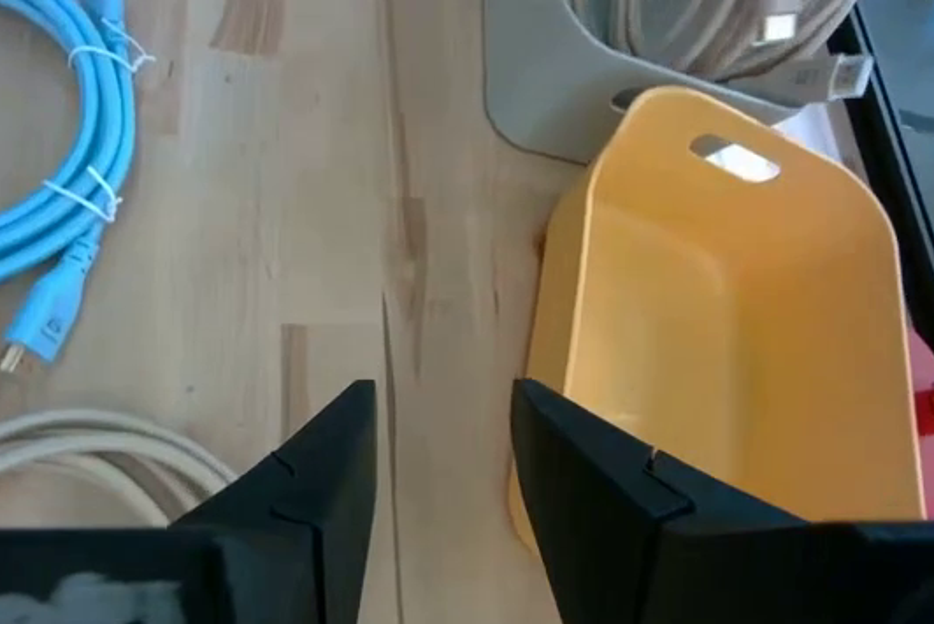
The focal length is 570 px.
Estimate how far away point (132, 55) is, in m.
0.242
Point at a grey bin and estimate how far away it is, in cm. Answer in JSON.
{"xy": [564, 81], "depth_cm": 24.7}
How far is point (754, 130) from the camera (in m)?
0.243
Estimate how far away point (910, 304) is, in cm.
36.9
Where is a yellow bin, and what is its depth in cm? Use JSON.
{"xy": [718, 334], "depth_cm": 30.1}
